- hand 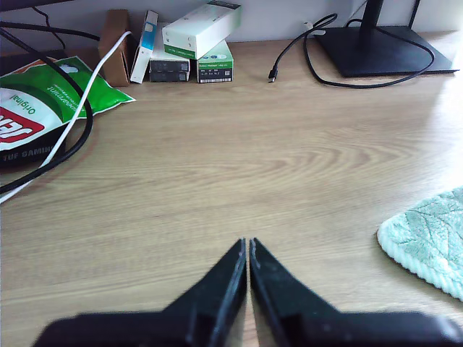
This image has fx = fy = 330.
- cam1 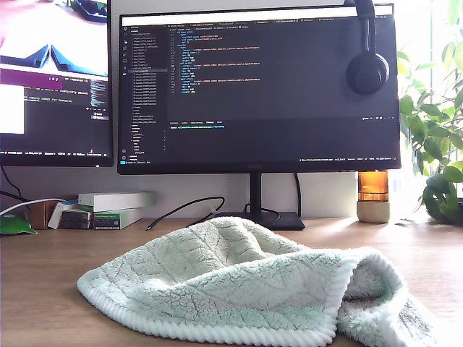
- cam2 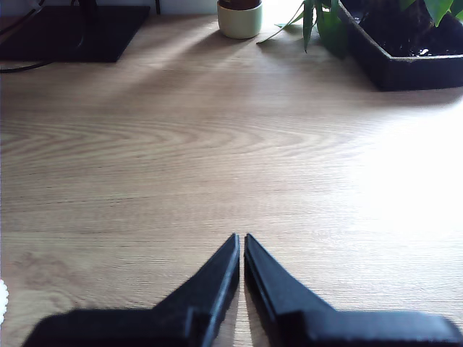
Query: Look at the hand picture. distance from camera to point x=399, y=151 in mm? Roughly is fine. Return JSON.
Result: {"value_mm": 348}
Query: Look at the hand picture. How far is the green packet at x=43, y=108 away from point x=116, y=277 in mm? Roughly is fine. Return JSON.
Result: {"value_mm": 244}
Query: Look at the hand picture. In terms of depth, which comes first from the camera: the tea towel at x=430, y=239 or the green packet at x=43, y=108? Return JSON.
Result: {"value": "tea towel"}
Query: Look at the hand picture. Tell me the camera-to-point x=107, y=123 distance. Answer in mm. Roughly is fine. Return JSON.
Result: {"value_mm": 388}
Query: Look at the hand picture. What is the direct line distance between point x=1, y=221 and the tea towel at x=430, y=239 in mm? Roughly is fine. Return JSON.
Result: {"value_mm": 352}
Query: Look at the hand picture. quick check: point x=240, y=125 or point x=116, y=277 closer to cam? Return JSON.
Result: {"value": "point x=116, y=277"}
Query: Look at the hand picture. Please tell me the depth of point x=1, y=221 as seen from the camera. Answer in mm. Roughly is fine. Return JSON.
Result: {"value_mm": 284}
